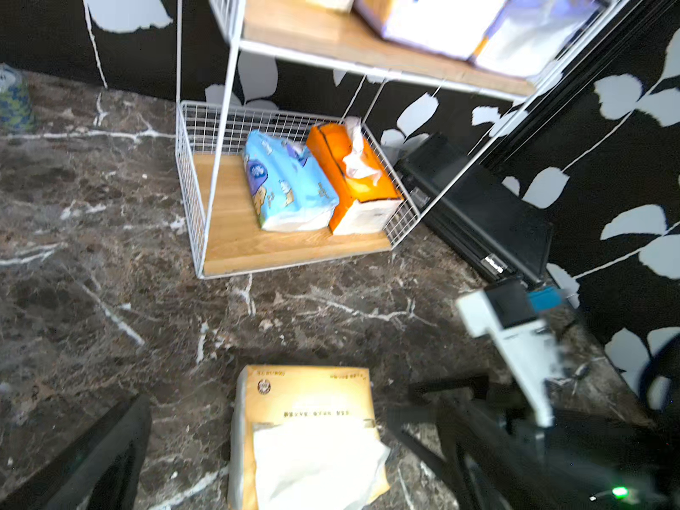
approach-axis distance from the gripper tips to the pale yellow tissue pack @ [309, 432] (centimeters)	8
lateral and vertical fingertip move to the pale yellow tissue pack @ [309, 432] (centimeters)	1 right / 14 down
